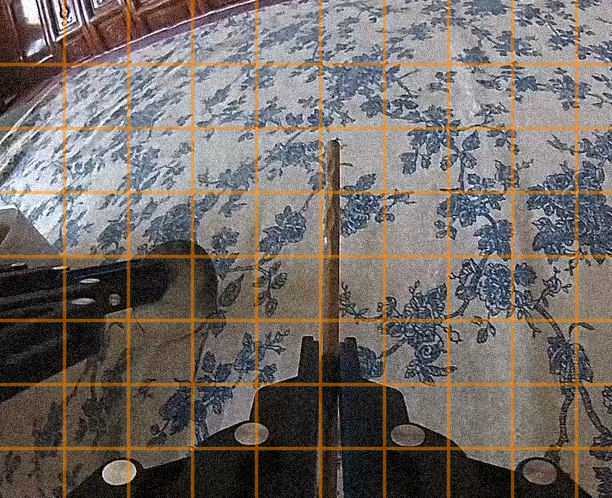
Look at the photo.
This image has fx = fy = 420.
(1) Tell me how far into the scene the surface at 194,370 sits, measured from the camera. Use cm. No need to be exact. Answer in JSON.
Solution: {"value_cm": 19}
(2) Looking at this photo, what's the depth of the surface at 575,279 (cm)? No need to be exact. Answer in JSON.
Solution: {"value_cm": 15}
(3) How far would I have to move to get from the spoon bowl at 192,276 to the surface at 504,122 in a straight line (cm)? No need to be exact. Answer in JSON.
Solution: {"value_cm": 20}
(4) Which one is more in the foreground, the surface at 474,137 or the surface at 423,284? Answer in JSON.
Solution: {"value": "surface at 423,284"}
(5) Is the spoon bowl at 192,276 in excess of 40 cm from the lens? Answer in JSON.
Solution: {"value": false}
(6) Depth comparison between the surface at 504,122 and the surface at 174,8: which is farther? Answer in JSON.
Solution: {"value": "surface at 174,8"}
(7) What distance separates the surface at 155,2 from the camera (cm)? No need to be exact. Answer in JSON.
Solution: {"value_cm": 119}
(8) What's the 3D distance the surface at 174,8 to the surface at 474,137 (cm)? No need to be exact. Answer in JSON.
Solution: {"value_cm": 132}
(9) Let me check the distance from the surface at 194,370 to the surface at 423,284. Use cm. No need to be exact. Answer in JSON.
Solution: {"value_cm": 11}
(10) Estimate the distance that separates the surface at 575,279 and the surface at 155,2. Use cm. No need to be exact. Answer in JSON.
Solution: {"value_cm": 147}
